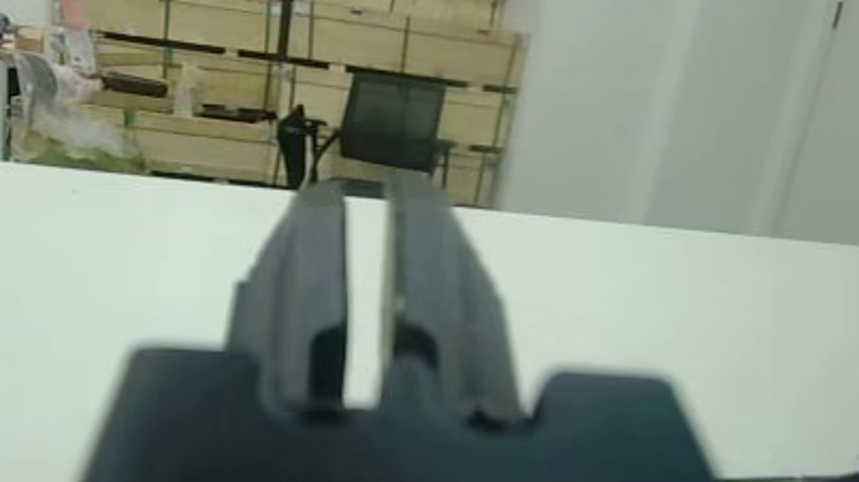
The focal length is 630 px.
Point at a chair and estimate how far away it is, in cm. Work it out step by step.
Pixel: (397, 122)
Endpoints: (379, 73), (379, 163)
Apparent span = 163 − 73 = 90 px
Actual span ≈ 42.2 cm
Distance from the camera = focal length × actual span ÷ apparent span = 630 × 42.2 ÷ 90 = 295.4 cm
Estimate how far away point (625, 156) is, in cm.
316.2
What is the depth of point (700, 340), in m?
0.423
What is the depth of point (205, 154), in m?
3.070
